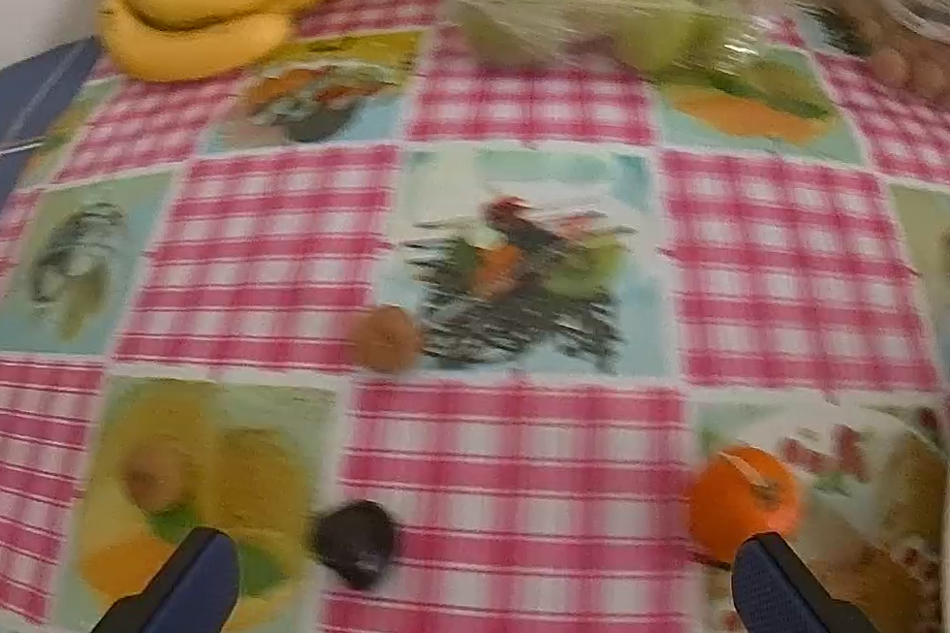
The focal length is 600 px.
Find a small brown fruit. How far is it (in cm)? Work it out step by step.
Position in the image: (386, 337)
Edges: (347, 339), (422, 339)
Span in the image = 422 - 347 = 75 px
Actual span ~ 2.7 cm
Depth = focal length * actual span / span in the image = 600 * 2.7 / 75 = 21.6 cm
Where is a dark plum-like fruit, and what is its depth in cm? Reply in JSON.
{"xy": [357, 541], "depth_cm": 17.4}
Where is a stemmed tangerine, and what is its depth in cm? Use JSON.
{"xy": [744, 505], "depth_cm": 15.8}
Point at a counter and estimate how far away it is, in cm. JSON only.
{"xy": [520, 471], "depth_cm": 20.0}
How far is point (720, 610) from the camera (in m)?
0.172
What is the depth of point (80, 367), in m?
0.235
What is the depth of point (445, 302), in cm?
23.5
